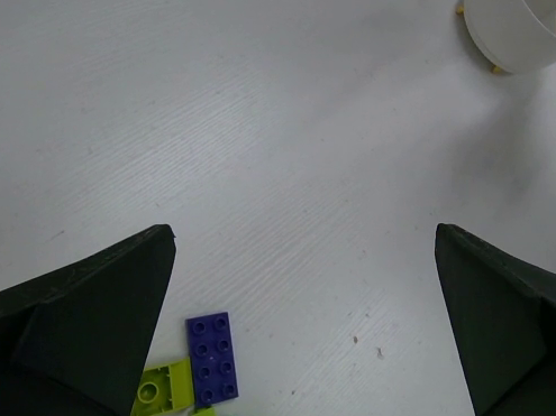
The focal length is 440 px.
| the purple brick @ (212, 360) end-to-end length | 6.3 cm |
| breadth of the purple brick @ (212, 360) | 3.0 cm |
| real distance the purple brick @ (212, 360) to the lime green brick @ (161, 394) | 4.1 cm |
